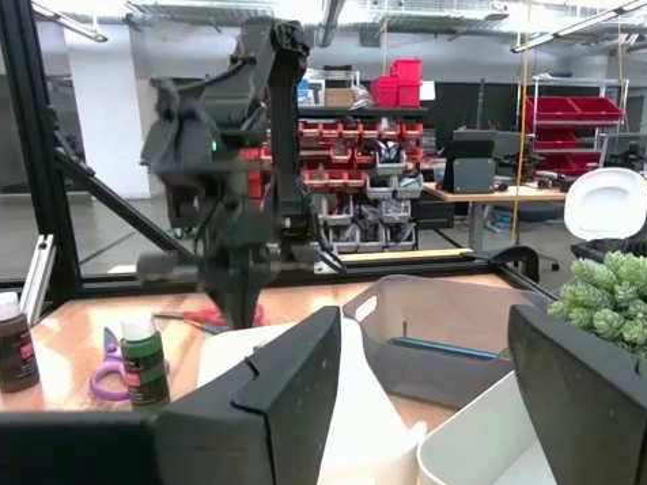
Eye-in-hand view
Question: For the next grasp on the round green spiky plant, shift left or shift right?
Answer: Right.

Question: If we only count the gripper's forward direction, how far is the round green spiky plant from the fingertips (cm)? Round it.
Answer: 23 cm.

